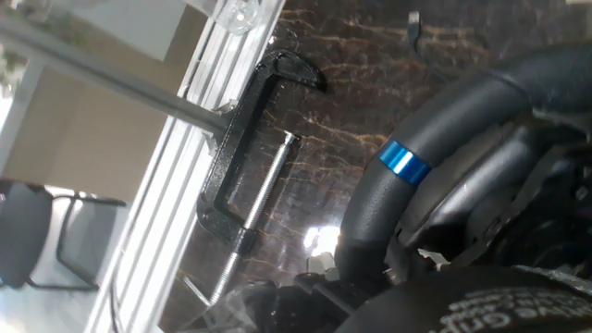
Q: Tell me the distance from the viewpoint to the point at (168,227). A rough figure will do. Write numbers in words.
A: Seventy-one centimetres.
Q: What is the distance between the camera and the point at (374,30)? A rough figure will do. Write numbers in words.
A: Fifty-five centimetres.
Q: Which is closer: the point at (353,104), the point at (431,117)?
A: The point at (431,117).
